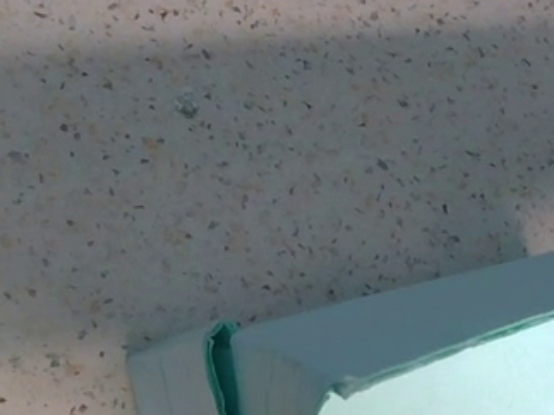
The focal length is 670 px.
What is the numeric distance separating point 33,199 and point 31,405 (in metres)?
0.060

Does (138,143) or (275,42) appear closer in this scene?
(138,143)

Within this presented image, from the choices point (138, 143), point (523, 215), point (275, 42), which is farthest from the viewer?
point (523, 215)

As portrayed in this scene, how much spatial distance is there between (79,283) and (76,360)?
0.023 metres

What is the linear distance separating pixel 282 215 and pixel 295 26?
70 millimetres

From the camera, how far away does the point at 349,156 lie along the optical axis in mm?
239

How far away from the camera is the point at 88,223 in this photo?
204 millimetres

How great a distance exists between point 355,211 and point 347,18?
0.074 metres

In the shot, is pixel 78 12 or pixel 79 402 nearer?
pixel 79 402

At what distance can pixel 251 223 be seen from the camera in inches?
8.71

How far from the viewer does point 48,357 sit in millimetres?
192

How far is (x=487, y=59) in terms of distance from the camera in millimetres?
269

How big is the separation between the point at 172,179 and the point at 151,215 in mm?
14

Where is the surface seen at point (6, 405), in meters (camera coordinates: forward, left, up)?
(0.186, 0.076, -0.056)

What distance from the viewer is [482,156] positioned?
258 millimetres

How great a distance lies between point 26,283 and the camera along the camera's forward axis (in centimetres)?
19.4

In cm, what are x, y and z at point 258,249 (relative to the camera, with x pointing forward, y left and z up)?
(22.0, 0.6, -1.4)

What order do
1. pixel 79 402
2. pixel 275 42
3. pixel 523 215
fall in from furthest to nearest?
pixel 523 215
pixel 275 42
pixel 79 402

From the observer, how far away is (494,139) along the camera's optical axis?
262 mm

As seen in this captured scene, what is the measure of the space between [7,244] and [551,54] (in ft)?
0.738

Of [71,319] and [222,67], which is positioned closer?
[71,319]

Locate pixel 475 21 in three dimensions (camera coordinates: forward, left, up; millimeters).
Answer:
(271, -80, 75)

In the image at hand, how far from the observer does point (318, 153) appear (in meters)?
0.235
